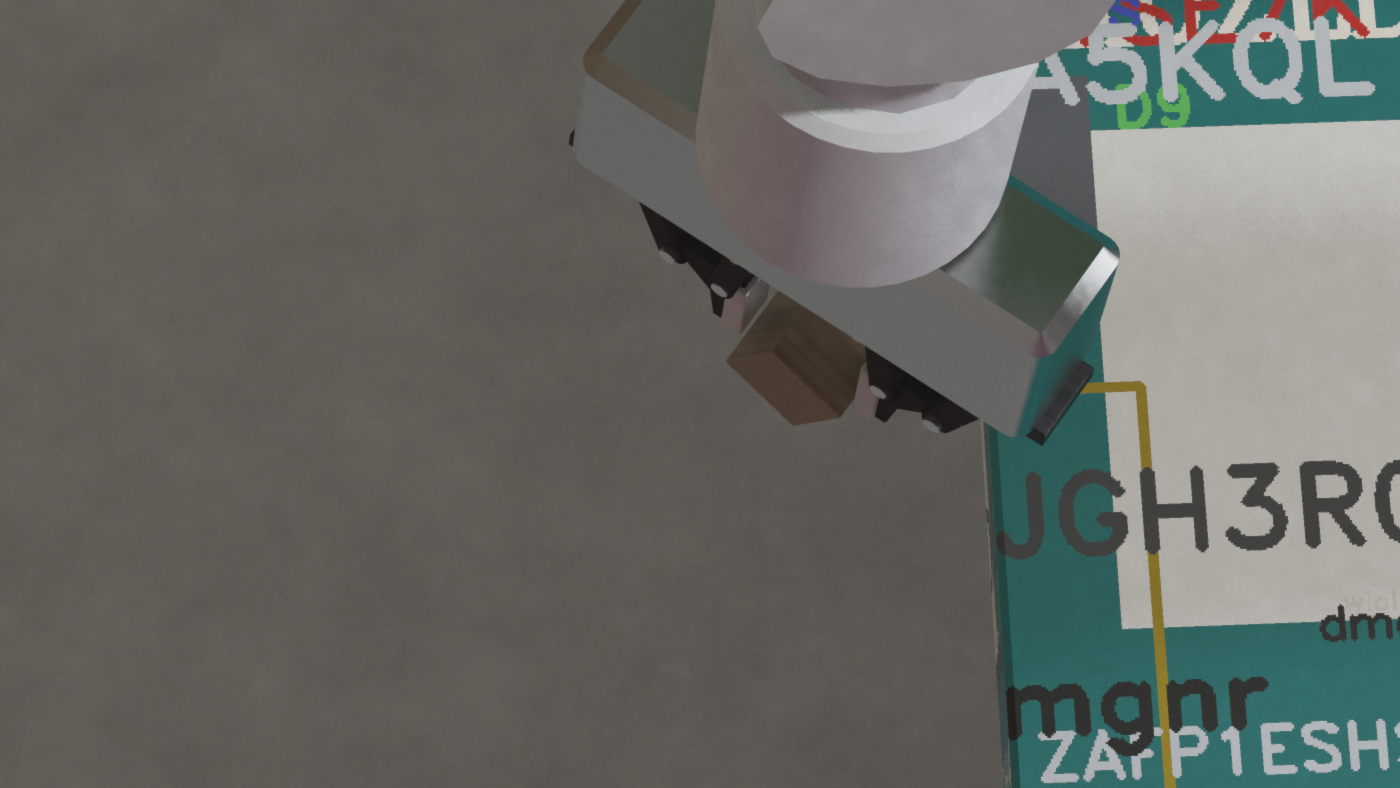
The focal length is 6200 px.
[request] Compute the depth of the surface at column 431, row 146 in camera coordinates.
1. 2090cm
2. 1032cm
3. 509cm
4. 251cm
[reply] 4.
[request] Compute the depth difference, the surface at column 353, row 744 minus the surface at column 1378, row 13.
1. 18cm
2. 38cm
3. 81cm
[reply] 3.
[request] How do the surface at column 825, row 245 and the surface at column 723, row 336 compare, which is closer to the camera?
1. the surface at column 825, row 245
2. the surface at column 723, row 336
[reply] 1.
[request] Depth estimate for the cube at column 799, row 362, please.
1. 147cm
2. 83cm
3. 261cm
4. 47cm
[reply] 1.
[request] Please give distance of the surface at column 825, row 245 from the cube at column 799, row 362.
1. 13cm
2. 38cm
3. 7cm
4. 22cm
[reply] 1.
